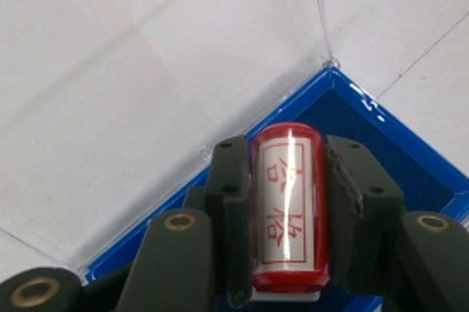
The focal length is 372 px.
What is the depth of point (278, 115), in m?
0.151
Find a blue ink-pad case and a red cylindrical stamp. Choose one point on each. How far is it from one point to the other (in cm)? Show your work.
Blue ink-pad case: at (445, 181), depth: about 14.1 cm
Red cylindrical stamp: at (287, 212), depth: about 9.9 cm
Offset across the image: about 6.5 cm
Depth offset = 14.1 - 9.9 = 4.2 cm
Straight-line distance = sqrt(offset across the image^2 + depth offset^2) = sqrt(6.5^2 + 4.2^2) = 7.7 cm
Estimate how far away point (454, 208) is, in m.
0.138
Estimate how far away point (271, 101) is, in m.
0.173
